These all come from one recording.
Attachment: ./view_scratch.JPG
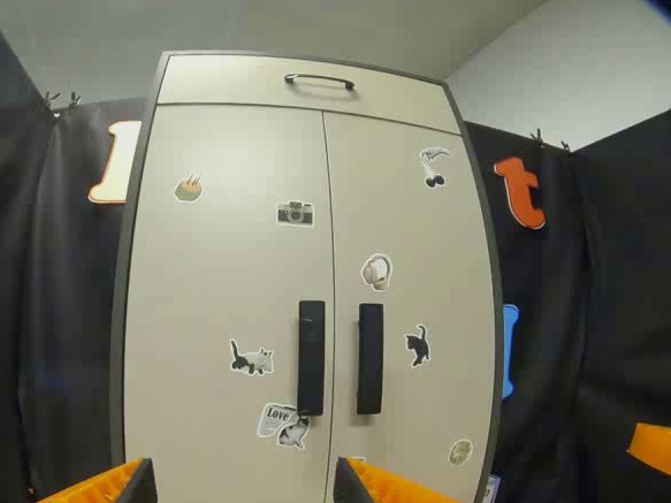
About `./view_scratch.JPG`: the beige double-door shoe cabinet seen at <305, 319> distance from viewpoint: 0.387 metres.
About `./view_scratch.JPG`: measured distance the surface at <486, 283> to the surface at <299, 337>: 0.308 metres.
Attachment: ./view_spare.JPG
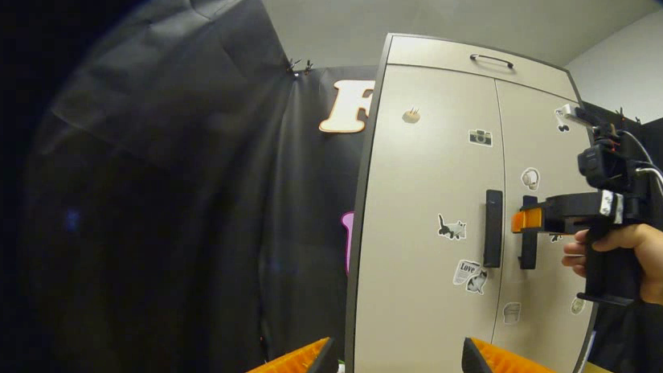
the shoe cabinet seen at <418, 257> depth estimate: 0.378 metres.
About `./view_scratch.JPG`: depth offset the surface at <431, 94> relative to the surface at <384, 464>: 0.247 metres.
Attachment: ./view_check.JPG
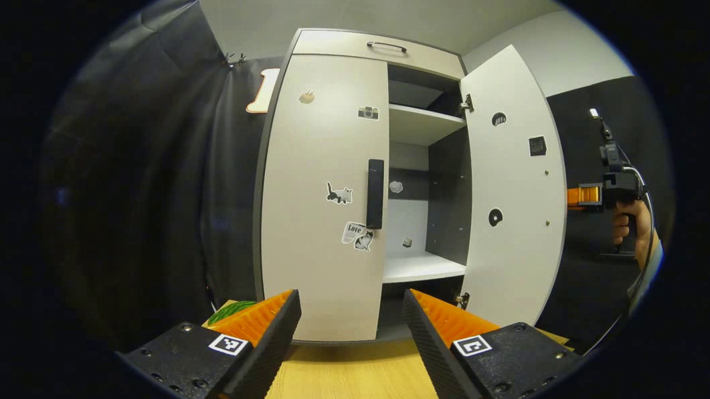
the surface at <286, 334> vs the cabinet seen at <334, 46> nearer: The surface at <286, 334>.
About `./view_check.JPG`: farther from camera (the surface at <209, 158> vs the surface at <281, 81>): The surface at <209, 158>.
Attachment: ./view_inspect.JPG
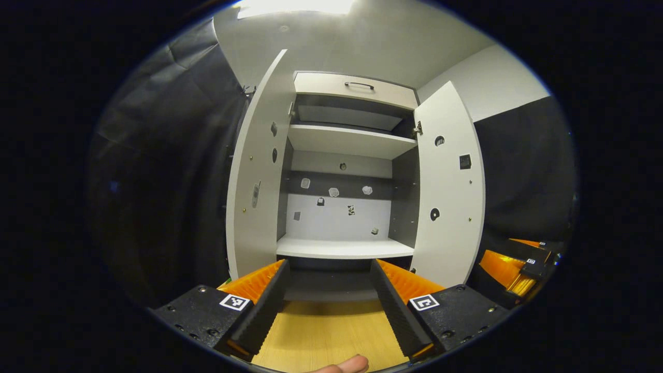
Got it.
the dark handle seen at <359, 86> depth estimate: 0.171 metres.
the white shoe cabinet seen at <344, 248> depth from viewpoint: 0.189 metres.
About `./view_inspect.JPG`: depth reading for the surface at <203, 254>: 0.210 metres.
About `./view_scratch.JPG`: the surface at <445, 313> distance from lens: 0.485 metres.
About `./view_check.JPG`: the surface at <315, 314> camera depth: 0.396 metres.
